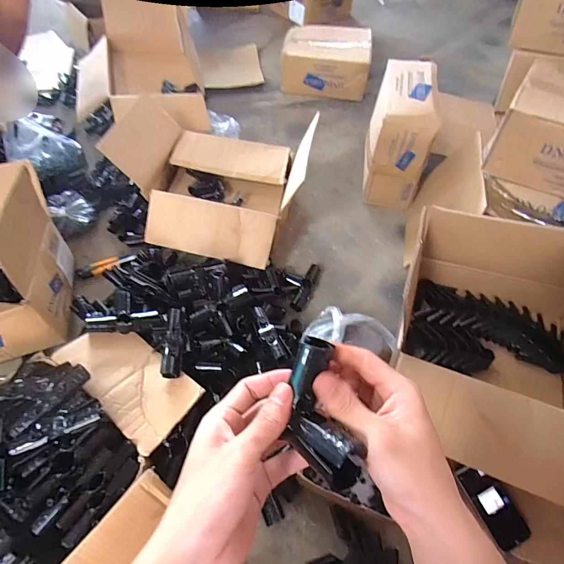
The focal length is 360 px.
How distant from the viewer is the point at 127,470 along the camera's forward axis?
56.2cm

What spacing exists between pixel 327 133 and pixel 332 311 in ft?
2.636

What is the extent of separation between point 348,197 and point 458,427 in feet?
2.426

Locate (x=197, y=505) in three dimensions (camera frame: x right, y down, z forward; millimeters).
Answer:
(-52, 137, 221)

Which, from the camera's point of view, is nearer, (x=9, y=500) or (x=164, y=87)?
(x=9, y=500)

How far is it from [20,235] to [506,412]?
0.917m

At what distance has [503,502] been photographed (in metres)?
0.660

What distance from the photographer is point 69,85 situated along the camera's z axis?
4.344ft

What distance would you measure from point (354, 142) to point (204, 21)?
3.613 feet

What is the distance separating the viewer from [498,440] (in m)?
0.569

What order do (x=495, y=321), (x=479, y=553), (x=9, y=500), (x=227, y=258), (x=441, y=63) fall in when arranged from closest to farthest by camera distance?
(x=479, y=553), (x=9, y=500), (x=495, y=321), (x=227, y=258), (x=441, y=63)

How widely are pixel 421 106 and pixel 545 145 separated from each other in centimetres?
31.3

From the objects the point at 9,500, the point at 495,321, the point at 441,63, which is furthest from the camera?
the point at 441,63

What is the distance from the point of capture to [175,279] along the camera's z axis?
0.742 metres

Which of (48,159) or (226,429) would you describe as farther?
(48,159)

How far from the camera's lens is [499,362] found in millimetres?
749

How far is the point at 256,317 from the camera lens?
0.746 metres

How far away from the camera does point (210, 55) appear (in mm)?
1444

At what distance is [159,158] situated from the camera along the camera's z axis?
940 millimetres

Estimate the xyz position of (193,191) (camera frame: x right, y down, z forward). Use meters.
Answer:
(-0.238, -0.242, 0.967)

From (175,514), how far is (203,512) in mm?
19

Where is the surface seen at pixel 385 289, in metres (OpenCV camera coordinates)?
(0.269, 0.018, 0.932)

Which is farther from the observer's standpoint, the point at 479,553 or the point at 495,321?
the point at 495,321
